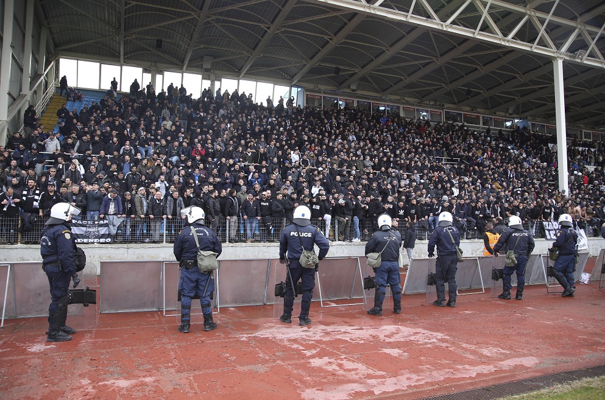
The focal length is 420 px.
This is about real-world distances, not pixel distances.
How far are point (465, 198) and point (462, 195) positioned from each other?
0.69m

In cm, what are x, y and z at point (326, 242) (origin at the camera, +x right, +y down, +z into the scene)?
(43, 76, 761)

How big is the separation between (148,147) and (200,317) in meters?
10.1

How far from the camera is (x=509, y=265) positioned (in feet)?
33.3

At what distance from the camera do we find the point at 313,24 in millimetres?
21766

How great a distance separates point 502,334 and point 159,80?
25.6 metres

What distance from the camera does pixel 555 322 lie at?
7.92 m

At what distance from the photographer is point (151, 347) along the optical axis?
5.93 metres

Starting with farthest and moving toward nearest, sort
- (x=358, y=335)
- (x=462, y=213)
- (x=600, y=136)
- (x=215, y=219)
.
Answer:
(x=600, y=136), (x=462, y=213), (x=215, y=219), (x=358, y=335)

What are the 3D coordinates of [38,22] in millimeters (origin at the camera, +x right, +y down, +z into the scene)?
(-13157, -8852, 21000)

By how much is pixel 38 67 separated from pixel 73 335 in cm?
1996

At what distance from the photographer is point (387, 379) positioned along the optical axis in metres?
4.81

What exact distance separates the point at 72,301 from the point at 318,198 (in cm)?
942

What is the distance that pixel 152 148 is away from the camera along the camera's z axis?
53.0 feet

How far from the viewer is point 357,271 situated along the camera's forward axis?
32.7ft

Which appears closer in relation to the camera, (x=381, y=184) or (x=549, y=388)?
(x=549, y=388)

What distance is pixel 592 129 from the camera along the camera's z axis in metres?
40.7

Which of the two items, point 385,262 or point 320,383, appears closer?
point 320,383

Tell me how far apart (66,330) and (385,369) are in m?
4.85

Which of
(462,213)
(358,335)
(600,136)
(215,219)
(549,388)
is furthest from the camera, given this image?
(600,136)

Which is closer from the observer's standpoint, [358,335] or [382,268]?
[358,335]

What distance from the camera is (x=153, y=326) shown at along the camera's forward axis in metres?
7.30

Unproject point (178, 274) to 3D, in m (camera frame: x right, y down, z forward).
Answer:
(-2.52, 1.51, 8.55)
